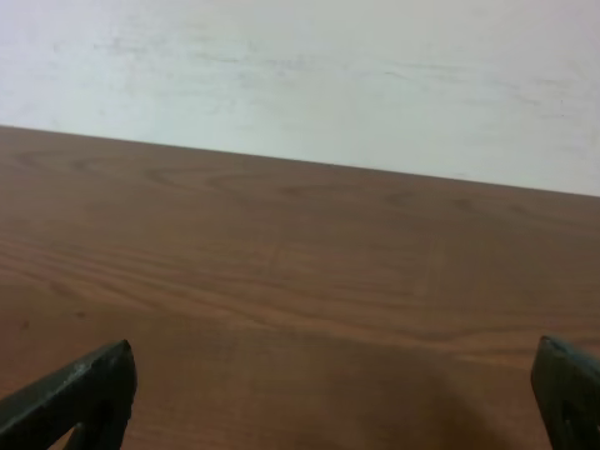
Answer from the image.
### From this vantage point, how far off is the pale wall at pixel <334, 75>? (in cm) Use a full sentence.
The pale wall at pixel <334, 75> is at a depth of 54.2 centimetres.

### Find the depth of the point at <465, 293>. (in cm) Use a full sentence.
The point at <465, 293> has a depth from the camera of 36.5 centimetres.

### Does the point at <543, 316> lie beyond 20 centimetres of the camera? Return a boolean.
True

### depth of the point at <101, 424>
(in cm) Use a full sentence.
The point at <101, 424> has a depth from the camera of 8.7 centimetres.

### Depth-wise, the point at <363, 229> or the point at <55, 146>: which comes first? Use a full sentence.
Between the point at <363, 229> and the point at <55, 146>, the one closer to the camera is the point at <363, 229>.

### I'd like the distance from the camera to the point at <4, 49>. (in cm) Use a full sentence.
From where the picture was taken, the point at <4, 49> is about 63.6 centimetres away.

